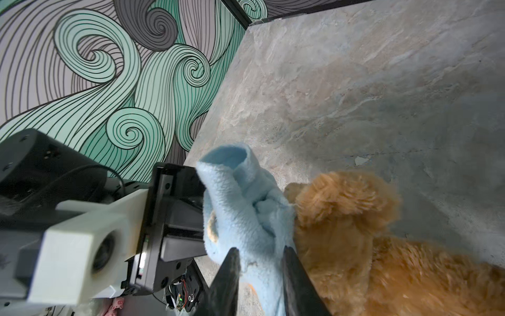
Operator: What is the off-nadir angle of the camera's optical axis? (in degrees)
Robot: 45
